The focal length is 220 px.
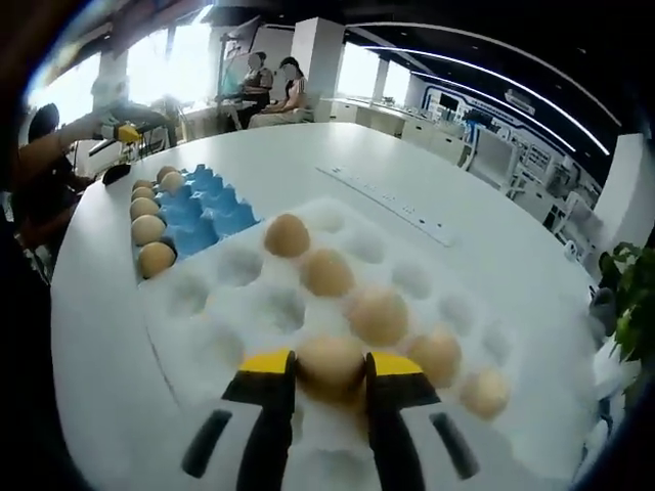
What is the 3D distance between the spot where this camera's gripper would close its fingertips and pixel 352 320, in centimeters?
1.6

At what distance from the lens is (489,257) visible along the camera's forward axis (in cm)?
28.0

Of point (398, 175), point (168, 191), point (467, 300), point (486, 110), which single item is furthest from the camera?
point (486, 110)

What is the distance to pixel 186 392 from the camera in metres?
0.087

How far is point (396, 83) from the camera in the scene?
5.014 metres

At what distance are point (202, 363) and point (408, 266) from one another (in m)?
0.186

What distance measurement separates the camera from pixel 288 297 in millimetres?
152

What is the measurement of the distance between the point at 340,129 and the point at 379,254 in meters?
0.754

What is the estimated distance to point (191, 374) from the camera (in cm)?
9.6

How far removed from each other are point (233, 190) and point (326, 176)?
0.193m

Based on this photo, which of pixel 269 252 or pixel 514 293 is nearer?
pixel 269 252

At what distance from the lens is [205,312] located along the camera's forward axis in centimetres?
13.0

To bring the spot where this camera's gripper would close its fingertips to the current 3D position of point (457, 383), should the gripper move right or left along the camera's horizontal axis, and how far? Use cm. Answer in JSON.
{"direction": "right", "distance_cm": 7.7}

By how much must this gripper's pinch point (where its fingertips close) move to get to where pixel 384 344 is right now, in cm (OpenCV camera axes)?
(2.4, 0.5, 0.2)

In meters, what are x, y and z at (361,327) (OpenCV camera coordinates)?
(0.021, 0.050, 0.135)

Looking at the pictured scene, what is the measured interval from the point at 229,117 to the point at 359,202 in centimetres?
210.5

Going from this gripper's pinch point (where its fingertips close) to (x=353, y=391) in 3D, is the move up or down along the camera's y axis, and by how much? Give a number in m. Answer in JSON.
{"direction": "down", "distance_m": 0.023}

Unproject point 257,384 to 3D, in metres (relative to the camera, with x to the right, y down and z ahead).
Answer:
(-0.029, 0.053, 0.071)

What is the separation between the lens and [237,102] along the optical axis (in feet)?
5.227

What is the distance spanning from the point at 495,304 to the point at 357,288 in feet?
0.660

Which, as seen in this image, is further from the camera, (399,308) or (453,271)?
(453,271)

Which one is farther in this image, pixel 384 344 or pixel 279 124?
pixel 279 124

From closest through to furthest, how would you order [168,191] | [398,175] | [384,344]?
[384,344] < [168,191] < [398,175]

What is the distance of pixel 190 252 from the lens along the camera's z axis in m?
0.170

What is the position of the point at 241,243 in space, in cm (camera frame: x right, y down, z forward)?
(-8.0, -0.7, 18.2)

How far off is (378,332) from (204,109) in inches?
90.11

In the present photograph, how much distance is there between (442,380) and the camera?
0.106 meters
